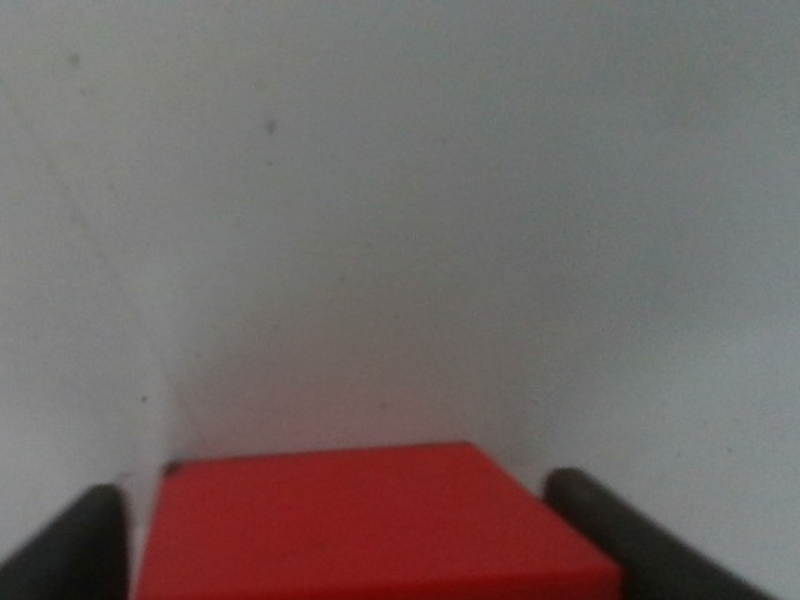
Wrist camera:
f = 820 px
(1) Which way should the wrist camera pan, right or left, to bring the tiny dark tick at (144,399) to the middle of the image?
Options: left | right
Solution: left
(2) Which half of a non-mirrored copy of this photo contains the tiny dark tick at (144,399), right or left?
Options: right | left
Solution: left
